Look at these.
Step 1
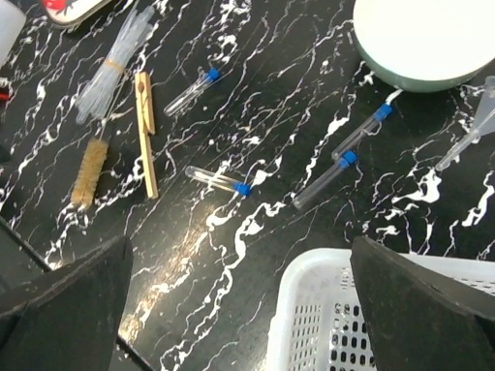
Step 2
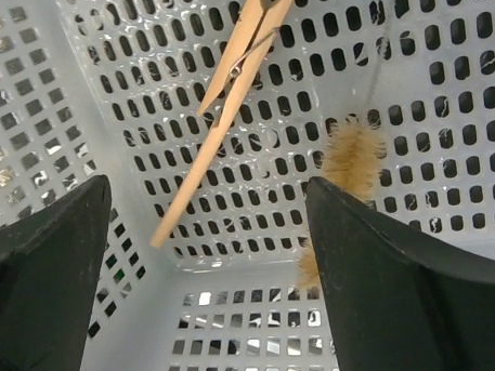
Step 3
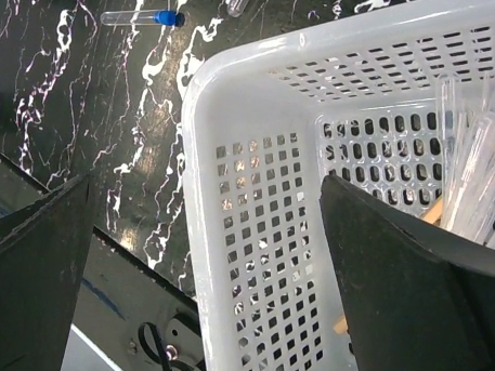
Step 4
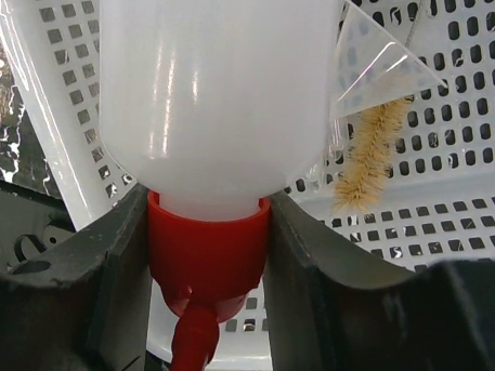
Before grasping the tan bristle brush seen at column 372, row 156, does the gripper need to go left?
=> no
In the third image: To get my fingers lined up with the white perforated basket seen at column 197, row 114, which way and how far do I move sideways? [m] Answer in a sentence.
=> My estimate is 0.006 m left.
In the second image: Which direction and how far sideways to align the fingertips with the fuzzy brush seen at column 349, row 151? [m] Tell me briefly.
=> Maybe 0.066 m right.
